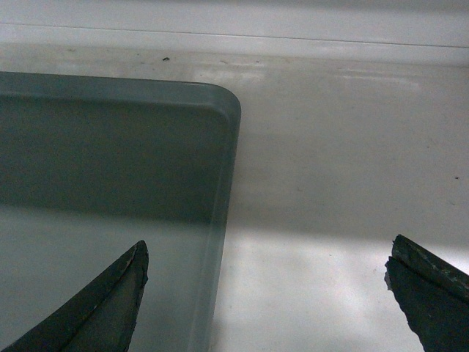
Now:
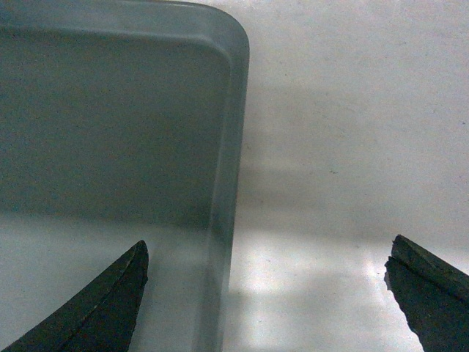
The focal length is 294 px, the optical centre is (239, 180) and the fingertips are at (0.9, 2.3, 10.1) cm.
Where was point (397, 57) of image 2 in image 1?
[348, 116]
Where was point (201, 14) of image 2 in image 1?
[209, 90]
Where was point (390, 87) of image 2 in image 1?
[342, 135]
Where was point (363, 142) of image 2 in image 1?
[321, 171]
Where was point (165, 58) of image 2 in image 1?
[183, 118]
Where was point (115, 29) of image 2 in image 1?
[150, 99]
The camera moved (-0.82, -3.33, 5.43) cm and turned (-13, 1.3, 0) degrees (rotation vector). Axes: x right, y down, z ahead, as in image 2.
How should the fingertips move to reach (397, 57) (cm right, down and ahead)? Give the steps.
Match in image 1: (348, 116)
Lens distortion: small
Corrected for the turn = (348, 116) rotated by (13, -1.3, 0) degrees = (349, 42)
Disparity in x = 349 - 397 = -48 px
Pixels from centre = 349 - 239 = 110 px
Depth = (focal length · move right - pixels from centre · move ahead) / disparity = (294 · (-0.82) - 110 · 5.43) / (-48) = (-241.08 - 597.3) / (-48) = -838.38 / (-48) = 17.5 cm
Right of the camera = (x - centre x) · depth / focal length = (397 - 239) · 17.5 / 294 = 9.4 cm
Down from the camera = (y - centre y) · depth / focal length = (57 - 180) · 17.5 / 294 = -7.3 cm
From the fingertips = (right, down, depth) - fingertips = (9.4, -7.3, 17.5) - (0.9, 2.3, 10.1) = (8.5, -9.6, 7.4) cm
Between the fingers? no
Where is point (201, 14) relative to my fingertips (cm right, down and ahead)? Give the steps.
Match in image 1: (209, 90)
Lens distortion: small
Corrected for the turn = (209, 90) rotated by (13, -1.3, 0) degrees = (199, 10)
Disparity in y = 10 - 14 = -4 px, too small to triangulate
Depth by eye ≈ 15.9 cm
Right of the camera = (x - centre x) · depth / focal length = (201 - 239) · 15.9 / 294 = -2.1 cm
Down from the camera = (y - centre y) · depth / focal length = (14 - 180) · 15.9 / 294 = -9.0 cm
From the fingertips = (right, down, depth) - fingertips = (-2.1, -9.0, 15.9) - (0.9, 2.3, 10.1) = (-3.0, -11.3, 5.8) cm
Between the fingers? no
